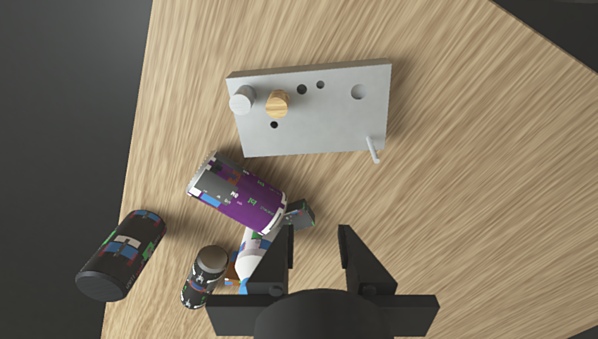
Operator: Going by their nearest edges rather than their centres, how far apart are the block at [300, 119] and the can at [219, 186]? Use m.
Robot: 0.018m.
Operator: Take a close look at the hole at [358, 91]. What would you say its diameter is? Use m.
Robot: 0.017m.
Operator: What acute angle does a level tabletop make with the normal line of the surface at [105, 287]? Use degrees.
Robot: 90 deg.
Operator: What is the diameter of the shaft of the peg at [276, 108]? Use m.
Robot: 0.022m.
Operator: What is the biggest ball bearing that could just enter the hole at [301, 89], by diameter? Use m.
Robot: 0.011m.
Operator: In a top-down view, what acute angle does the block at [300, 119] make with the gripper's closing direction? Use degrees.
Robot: 5 deg.
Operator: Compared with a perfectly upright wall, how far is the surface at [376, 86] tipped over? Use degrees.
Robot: 90 deg.
